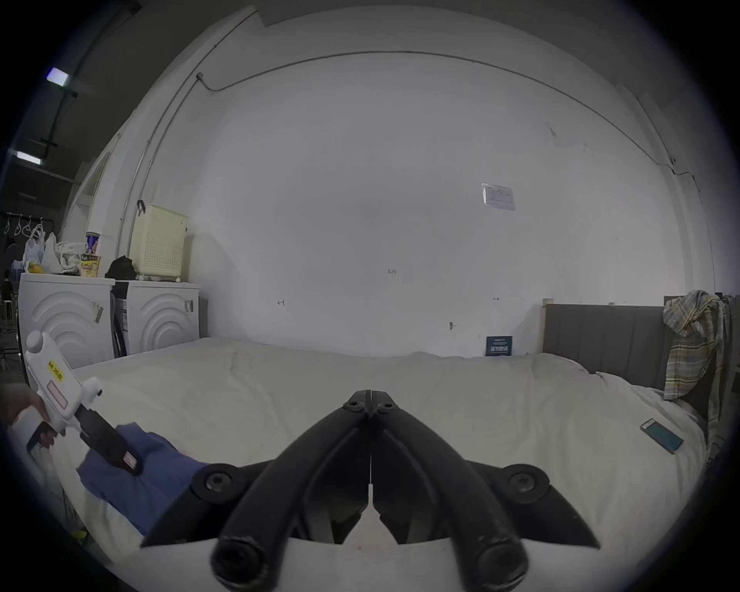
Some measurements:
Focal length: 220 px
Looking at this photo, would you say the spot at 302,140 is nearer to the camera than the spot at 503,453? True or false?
false

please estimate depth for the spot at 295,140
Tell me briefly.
The depth of the spot at 295,140 is 125.5 centimeters.

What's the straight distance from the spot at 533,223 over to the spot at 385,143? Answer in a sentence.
The actual distance between the spot at 533,223 and the spot at 385,143 is close to 108.7 centimeters.

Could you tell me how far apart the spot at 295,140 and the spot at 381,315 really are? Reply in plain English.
Straight-line distance, the spot at 295,140 to the spot at 381,315: 135.4 centimeters.

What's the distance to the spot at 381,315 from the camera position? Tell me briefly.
The scene depth at the spot at 381,315 is 117.7 centimeters.

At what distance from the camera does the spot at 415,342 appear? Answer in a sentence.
Relative to the camera, the spot at 415,342 sits at a depth of 115.7 centimeters.

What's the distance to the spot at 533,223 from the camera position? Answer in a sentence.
The distance from the camera to the spot at 533,223 is 109.9 centimeters.

